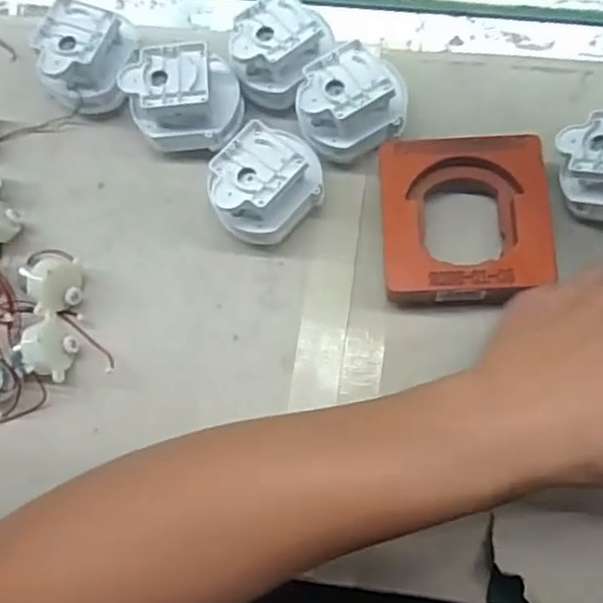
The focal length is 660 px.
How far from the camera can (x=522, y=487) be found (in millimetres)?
255

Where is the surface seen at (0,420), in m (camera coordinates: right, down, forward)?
(-0.184, 0.074, 0.410)

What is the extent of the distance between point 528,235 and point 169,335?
0.746ft

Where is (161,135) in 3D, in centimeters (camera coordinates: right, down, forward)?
(-9.1, -10.8, 43.7)

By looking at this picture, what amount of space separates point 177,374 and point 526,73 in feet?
1.021

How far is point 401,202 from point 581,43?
18.8 cm

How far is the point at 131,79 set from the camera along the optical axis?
0.418 metres

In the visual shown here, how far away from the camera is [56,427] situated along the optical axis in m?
0.404

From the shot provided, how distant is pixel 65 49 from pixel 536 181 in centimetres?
30.7

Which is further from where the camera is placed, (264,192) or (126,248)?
(126,248)

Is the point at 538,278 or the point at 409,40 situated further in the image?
the point at 409,40

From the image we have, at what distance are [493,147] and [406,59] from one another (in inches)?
4.23

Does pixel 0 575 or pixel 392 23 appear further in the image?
pixel 392 23

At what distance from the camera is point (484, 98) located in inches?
17.76

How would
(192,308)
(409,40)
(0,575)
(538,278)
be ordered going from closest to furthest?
1. (0,575)
2. (538,278)
3. (192,308)
4. (409,40)

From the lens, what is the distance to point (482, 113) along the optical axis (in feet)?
1.467

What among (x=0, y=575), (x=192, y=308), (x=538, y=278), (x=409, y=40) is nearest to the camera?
(x=0, y=575)

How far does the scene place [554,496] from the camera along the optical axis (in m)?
0.383

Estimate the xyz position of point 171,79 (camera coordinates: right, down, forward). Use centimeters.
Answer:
(-8.0, -13.7, 41.8)

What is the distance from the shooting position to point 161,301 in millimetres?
419

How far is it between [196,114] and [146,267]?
10.4cm

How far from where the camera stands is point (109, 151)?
0.466 m

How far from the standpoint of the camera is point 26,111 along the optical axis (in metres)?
0.479
